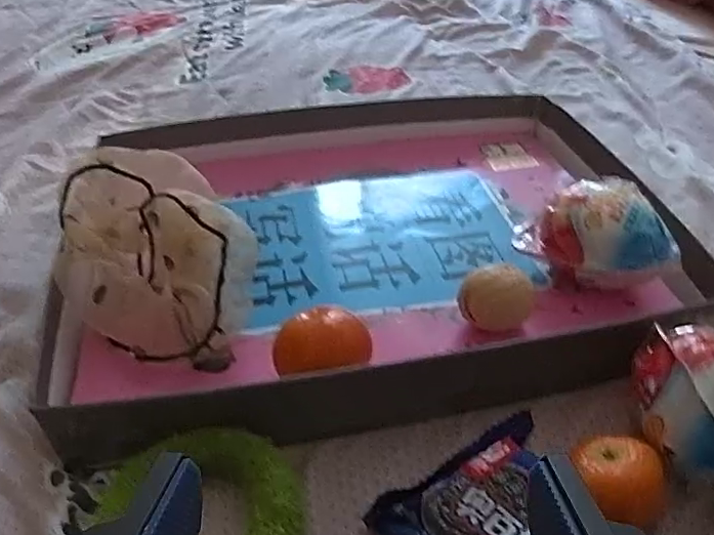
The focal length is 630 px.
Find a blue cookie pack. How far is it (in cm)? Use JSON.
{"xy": [462, 525], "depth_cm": 18.9}
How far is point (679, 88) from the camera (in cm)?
52.1
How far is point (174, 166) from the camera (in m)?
0.287
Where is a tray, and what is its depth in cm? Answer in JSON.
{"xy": [103, 404], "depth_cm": 20.6}
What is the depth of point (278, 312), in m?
0.287
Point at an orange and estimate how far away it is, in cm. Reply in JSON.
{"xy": [326, 334], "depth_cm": 23.7}
